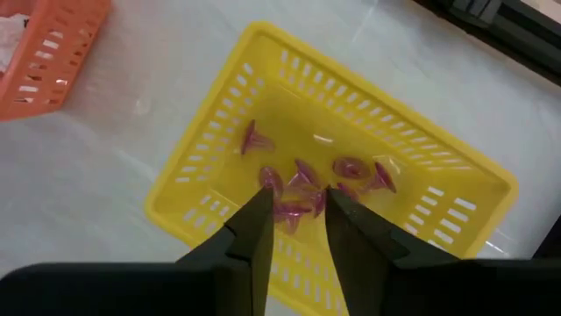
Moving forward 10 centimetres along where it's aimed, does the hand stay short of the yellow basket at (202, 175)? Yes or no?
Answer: No
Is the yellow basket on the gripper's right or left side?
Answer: Left
